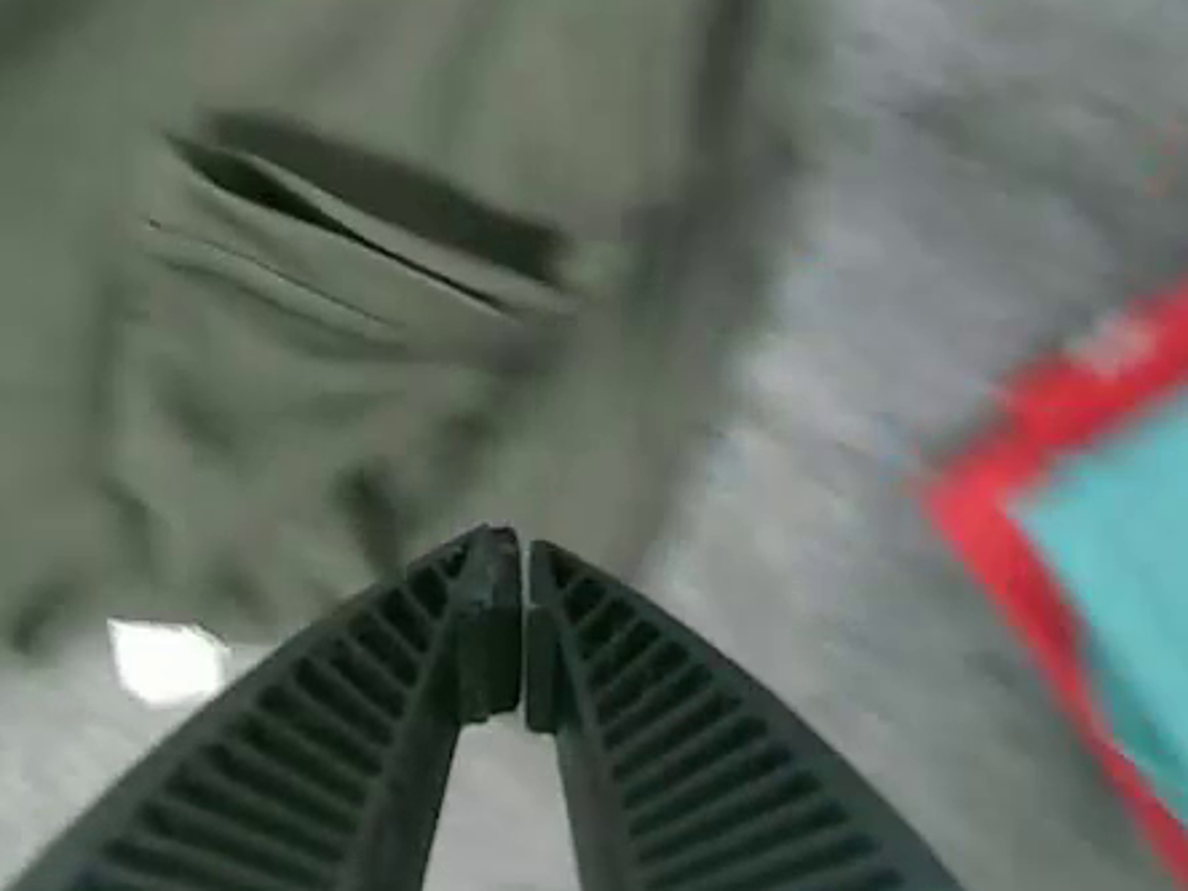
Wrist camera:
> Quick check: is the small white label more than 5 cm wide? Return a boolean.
False
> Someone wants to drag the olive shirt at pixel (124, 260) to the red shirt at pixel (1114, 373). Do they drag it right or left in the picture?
Right.
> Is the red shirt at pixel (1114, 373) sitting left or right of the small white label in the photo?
Right.
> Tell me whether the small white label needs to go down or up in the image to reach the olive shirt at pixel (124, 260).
Up.
